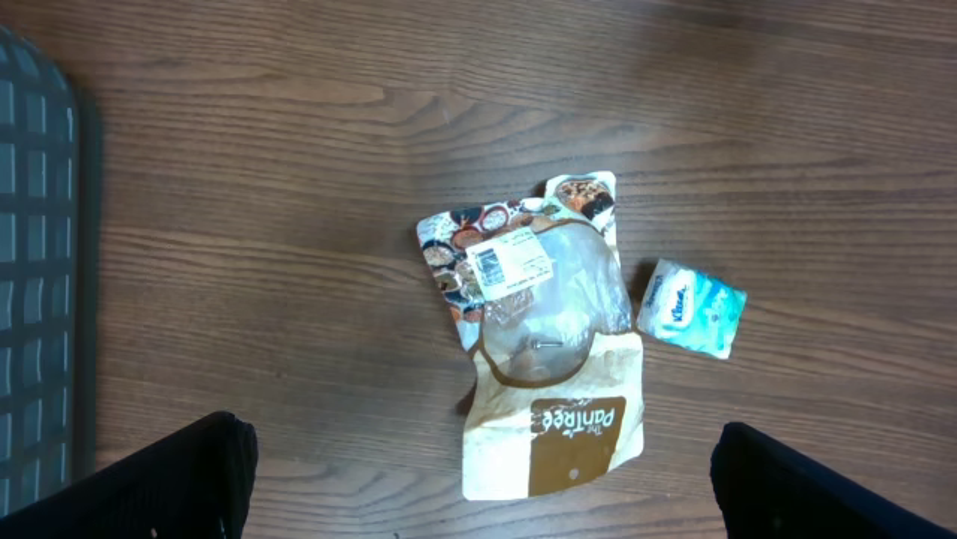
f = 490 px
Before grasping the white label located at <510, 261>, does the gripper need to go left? No
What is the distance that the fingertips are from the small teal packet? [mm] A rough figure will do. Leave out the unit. 280
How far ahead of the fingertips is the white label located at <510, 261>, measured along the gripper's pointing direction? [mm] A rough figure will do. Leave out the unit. 216
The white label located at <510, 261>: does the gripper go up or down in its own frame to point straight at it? down
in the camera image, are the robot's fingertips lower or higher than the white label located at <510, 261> Lower
